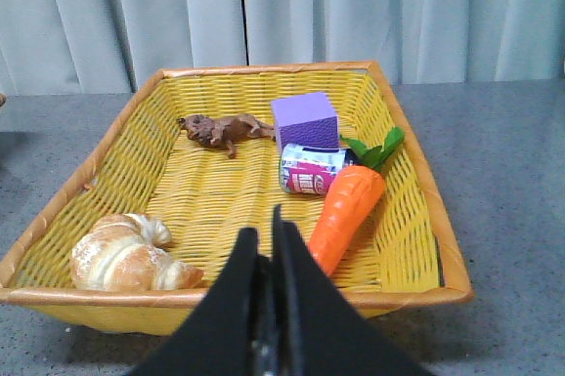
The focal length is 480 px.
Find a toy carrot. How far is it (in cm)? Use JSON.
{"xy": [357, 188], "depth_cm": 38.1}
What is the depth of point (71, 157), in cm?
59.3
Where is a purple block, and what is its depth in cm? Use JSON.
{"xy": [305, 117], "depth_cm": 48.1}
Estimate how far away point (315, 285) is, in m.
0.09
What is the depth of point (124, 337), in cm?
33.5
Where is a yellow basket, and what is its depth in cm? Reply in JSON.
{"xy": [403, 261], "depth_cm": 33.5}
